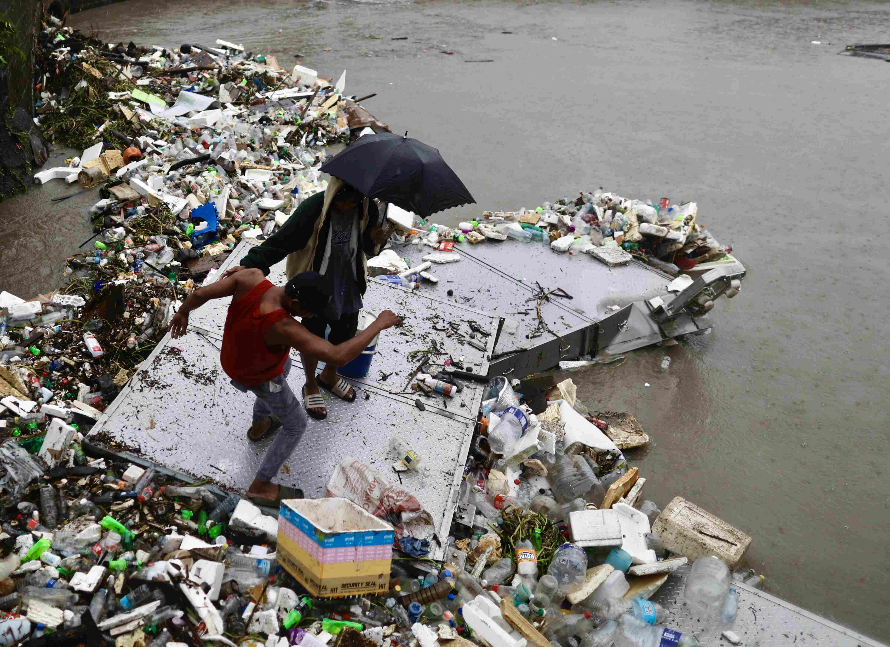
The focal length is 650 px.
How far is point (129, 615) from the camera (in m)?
2.338
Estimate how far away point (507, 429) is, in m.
3.818
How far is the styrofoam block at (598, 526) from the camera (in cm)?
341.8
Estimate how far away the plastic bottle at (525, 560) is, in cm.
324.6
